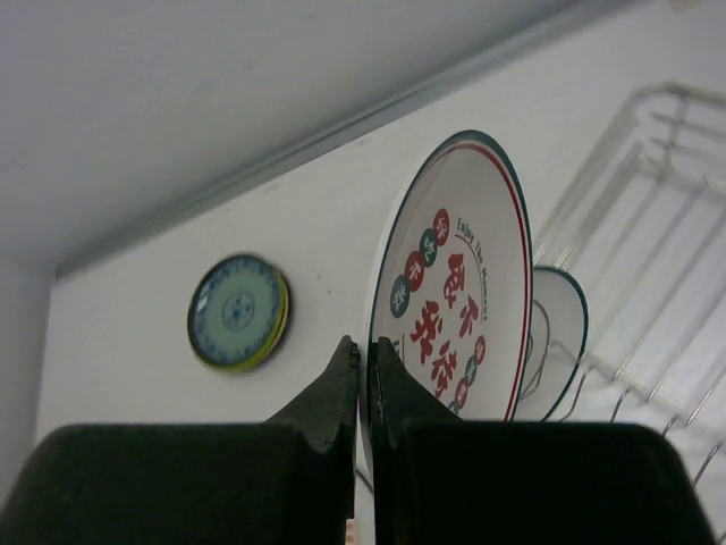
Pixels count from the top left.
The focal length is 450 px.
the large white plate at (x=459, y=295) z-depth = 202 mm.
depth order the smaller white plate at (x=558, y=329) vs the surface at (x=112, y=149) - farther = The surface at (x=112, y=149).
point-to-point distance the surface at (x=307, y=352)–the smaller white plate at (x=558, y=329) = 281 mm.
